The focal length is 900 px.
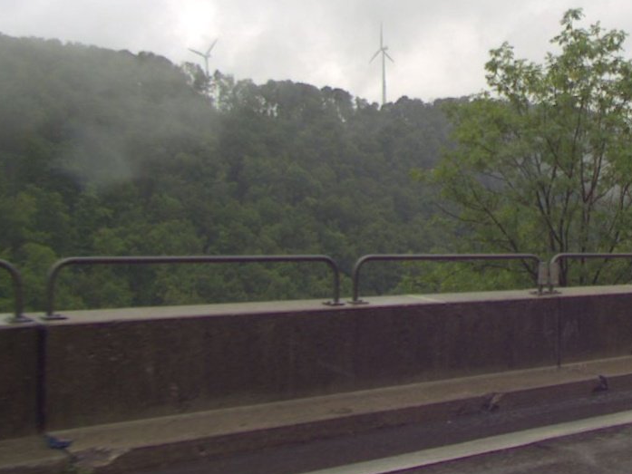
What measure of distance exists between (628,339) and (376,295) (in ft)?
10.6

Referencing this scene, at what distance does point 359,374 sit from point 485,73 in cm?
1322

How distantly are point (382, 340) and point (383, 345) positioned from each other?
0.05 m

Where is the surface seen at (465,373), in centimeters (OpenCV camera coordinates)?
(139, 122, 823)

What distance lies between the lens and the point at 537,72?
816 inches

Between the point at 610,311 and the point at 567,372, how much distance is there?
4.05 ft

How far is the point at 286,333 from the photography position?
723cm

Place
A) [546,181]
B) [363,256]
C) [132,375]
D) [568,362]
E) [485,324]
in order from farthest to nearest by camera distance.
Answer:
[546,181] → [568,362] → [485,324] → [363,256] → [132,375]

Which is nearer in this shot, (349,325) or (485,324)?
(349,325)

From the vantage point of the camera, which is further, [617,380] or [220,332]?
[617,380]

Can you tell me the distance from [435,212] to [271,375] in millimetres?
13707

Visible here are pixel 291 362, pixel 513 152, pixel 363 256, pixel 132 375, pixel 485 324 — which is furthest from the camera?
pixel 513 152

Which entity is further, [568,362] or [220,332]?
[568,362]

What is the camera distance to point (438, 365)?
26.4 feet

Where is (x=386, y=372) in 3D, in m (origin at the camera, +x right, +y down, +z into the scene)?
(0.62, 1.12, 7.76)

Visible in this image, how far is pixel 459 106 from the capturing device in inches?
772

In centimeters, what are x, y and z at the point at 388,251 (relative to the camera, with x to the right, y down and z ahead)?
(66, 13, 804)

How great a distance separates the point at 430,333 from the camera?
799cm

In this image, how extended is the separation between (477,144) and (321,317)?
32.7ft

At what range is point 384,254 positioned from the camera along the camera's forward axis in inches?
313

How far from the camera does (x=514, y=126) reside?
726 inches

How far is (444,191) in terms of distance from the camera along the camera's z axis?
18.7 meters

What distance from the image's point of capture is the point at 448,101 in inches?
772
